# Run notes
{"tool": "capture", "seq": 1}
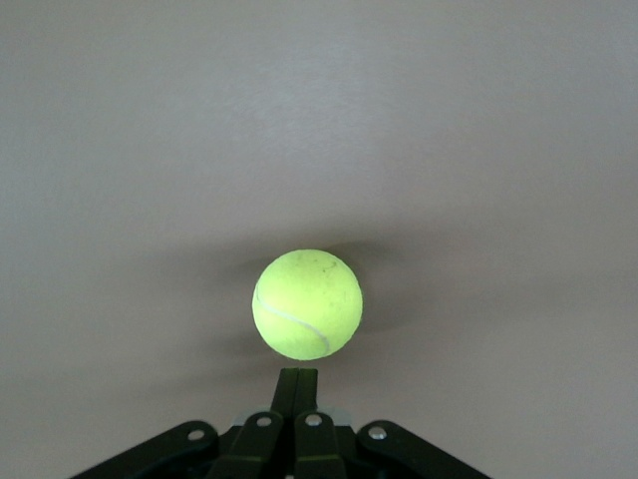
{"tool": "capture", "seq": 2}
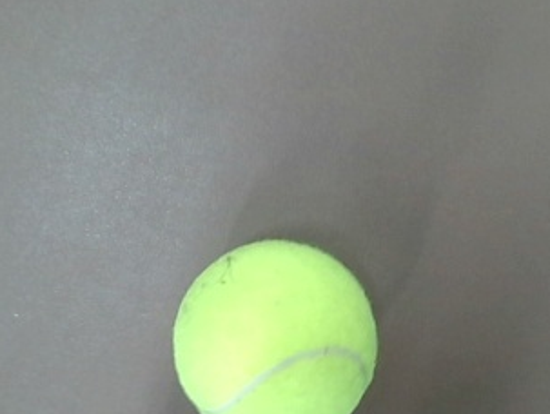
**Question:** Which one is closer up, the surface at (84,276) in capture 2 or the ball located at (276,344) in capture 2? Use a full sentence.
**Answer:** The surface at (84,276) in capture 2 and the ball located at (276,344) in capture 2 differ in depth, and the closer of them is the ball located at (276,344) in capture 2.

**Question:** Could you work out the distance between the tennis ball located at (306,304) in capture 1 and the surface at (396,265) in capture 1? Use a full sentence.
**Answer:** The 3D distance between the tennis ball located at (306,304) in capture 1 and the surface at (396,265) in capture 1 comes to 0.084 metres.

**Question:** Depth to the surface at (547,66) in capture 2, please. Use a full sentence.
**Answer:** Along the camera's viewing axis, the surface at (547,66) in capture 2 is 0.237 metres out.

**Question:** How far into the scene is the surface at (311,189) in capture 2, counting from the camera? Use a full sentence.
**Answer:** The camera is separated from the surface at (311,189) in capture 2 by 0.232 metres.

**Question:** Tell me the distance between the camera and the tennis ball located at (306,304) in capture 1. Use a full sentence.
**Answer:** The camera is separated from the tennis ball located at (306,304) in capture 1 by 0.177 metres.

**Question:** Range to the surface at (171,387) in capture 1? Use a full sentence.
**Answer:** Measured from the camera, the surface at (171,387) in capture 1 is 0.256 metres away.

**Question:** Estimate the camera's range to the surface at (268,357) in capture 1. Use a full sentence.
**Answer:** Seen from the camera, the surface at (268,357) in capture 1 lies at a depth of 0.251 metres.

